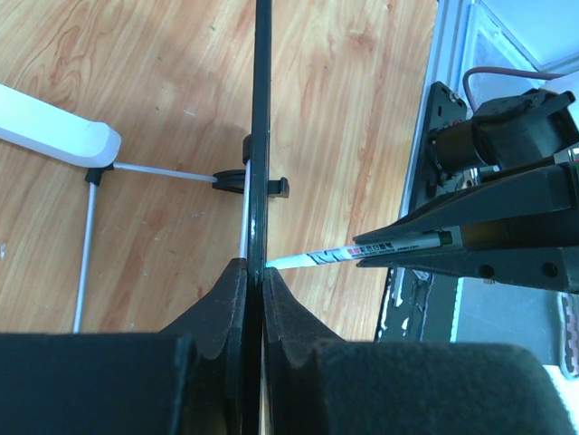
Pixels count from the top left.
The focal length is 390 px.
Looking at this frame, how far are the fingertips from the marker? Reply in plain English.
Answer: About 0.149 m straight-line.
